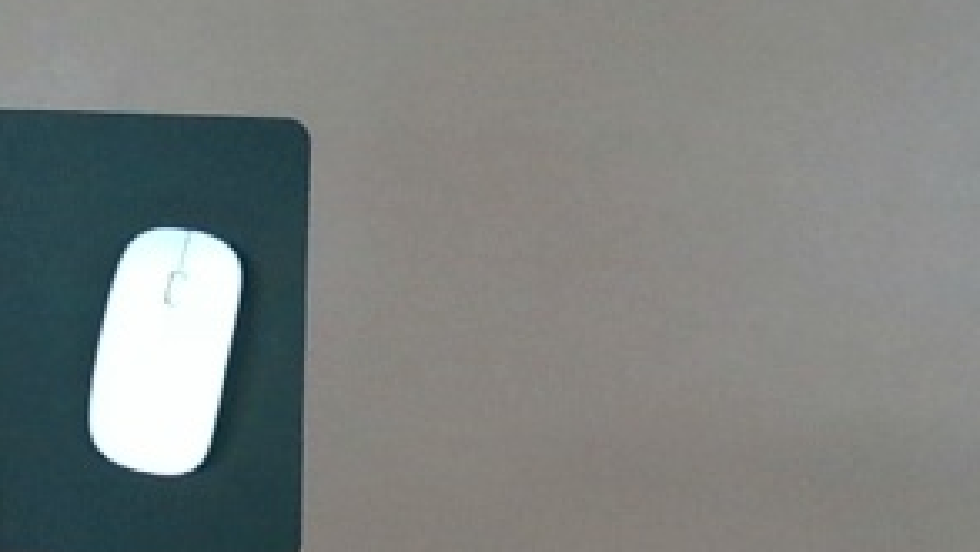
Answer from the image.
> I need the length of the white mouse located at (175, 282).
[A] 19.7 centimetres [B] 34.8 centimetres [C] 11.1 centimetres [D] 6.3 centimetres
[C] 11.1 centimetres
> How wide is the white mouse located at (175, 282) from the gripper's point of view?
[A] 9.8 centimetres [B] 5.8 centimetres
[B] 5.8 centimetres
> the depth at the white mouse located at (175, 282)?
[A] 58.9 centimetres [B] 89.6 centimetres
[A] 58.9 centimetres
